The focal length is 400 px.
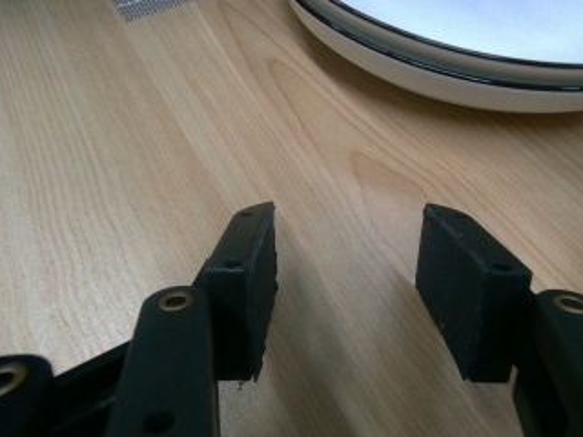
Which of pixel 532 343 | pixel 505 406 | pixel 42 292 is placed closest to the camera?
pixel 532 343

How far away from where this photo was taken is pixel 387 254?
11.7 cm

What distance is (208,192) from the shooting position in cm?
13.1

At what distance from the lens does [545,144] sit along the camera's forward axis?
0.453 ft

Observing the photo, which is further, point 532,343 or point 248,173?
point 248,173

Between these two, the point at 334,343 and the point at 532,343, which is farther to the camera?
the point at 334,343

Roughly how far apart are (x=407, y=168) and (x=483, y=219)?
30 mm

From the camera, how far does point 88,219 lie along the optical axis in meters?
0.13

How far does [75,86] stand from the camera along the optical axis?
0.523 ft

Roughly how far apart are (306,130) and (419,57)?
0.05 metres

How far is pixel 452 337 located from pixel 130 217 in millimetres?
100

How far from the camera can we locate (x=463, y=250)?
2.92 inches

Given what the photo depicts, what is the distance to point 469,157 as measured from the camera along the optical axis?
136 mm

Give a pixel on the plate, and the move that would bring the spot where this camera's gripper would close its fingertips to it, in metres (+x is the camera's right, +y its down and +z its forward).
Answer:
(514, 44), offset (0.075, -0.077, 0.040)

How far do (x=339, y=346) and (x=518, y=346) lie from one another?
46 millimetres

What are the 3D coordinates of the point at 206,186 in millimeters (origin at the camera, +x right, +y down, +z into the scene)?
(-28, -11, 132)

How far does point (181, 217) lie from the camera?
0.414 ft

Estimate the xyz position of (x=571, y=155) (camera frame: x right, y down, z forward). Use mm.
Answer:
(99, -22, 135)
